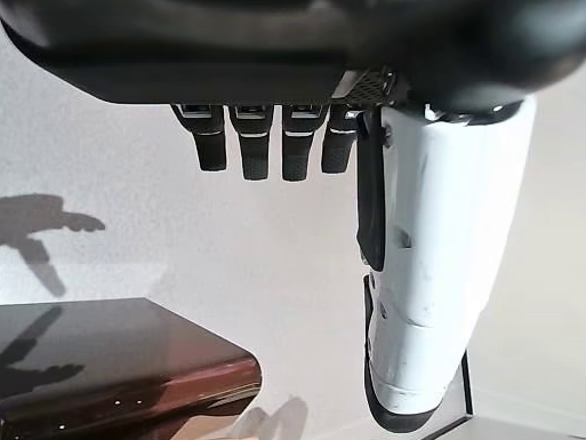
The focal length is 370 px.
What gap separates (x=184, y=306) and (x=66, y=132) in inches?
17.22

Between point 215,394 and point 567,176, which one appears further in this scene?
point 567,176

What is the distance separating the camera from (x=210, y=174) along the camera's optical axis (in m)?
0.911

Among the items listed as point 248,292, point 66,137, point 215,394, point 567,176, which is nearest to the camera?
point 215,394

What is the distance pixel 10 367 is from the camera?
38.8 centimetres

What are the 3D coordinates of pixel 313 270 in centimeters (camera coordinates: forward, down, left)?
(115.7, 15.6, -5.7)

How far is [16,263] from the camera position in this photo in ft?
2.051

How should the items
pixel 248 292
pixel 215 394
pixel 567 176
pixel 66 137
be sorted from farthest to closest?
1. pixel 567 176
2. pixel 248 292
3. pixel 66 137
4. pixel 215 394

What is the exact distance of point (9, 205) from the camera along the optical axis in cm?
62.1

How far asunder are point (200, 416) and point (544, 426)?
1.745 meters

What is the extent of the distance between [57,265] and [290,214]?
61.0 centimetres

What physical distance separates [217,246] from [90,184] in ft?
1.047

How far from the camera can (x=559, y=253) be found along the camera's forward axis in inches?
57.06

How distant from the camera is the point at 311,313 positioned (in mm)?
1137

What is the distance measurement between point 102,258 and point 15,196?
186 millimetres

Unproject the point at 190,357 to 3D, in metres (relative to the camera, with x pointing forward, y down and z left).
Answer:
(0.487, 0.178, 0.136)

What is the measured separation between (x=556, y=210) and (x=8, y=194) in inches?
65.53

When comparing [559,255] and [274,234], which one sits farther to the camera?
[559,255]

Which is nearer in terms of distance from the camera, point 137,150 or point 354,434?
point 137,150

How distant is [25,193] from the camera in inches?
25.13

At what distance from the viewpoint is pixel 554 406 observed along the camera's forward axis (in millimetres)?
1567

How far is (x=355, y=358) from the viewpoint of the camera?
1.280 m

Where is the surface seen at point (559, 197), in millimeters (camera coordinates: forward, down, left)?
(1402, -84, -966)
